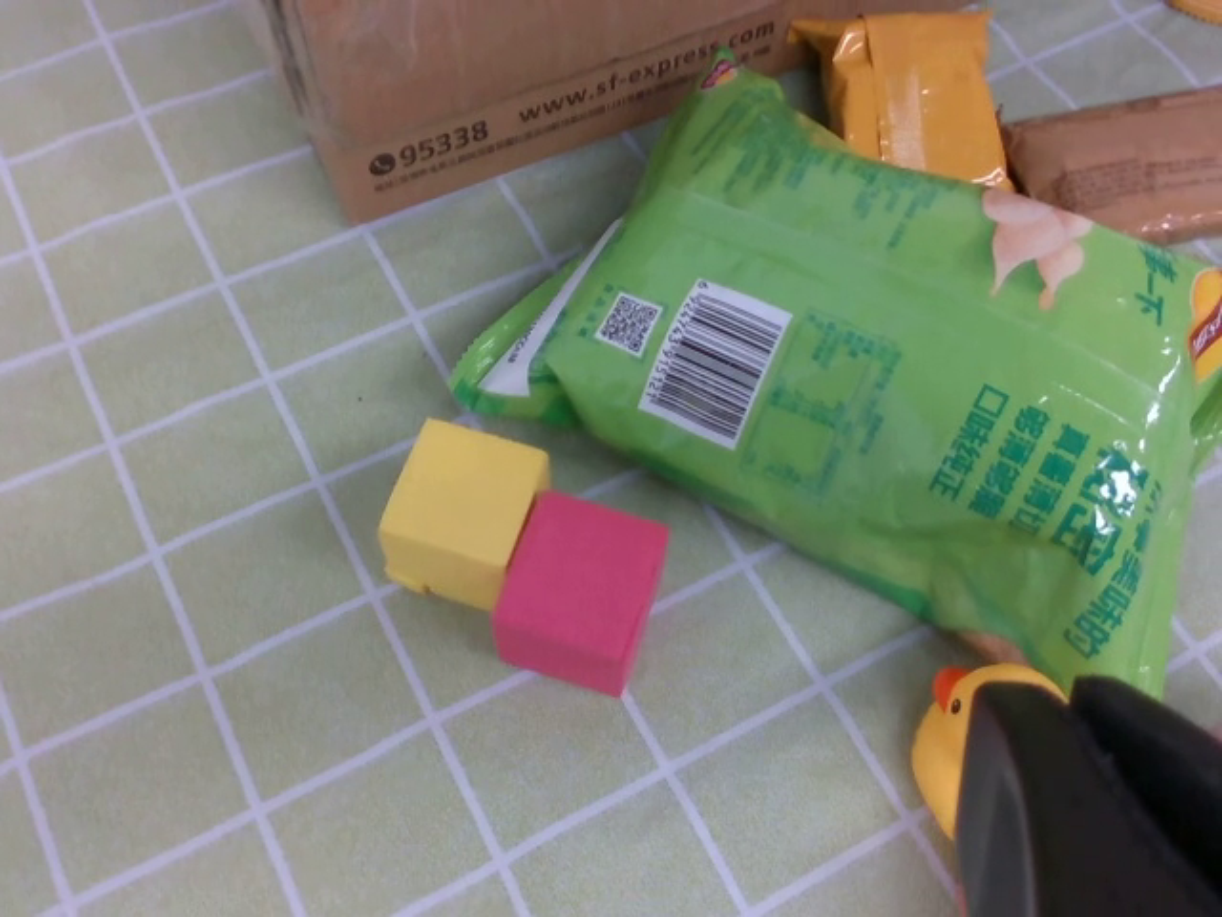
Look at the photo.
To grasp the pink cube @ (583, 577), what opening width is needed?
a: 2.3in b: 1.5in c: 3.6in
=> b
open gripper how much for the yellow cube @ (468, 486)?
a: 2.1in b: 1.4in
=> b
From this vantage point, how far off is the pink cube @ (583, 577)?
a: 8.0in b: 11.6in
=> b
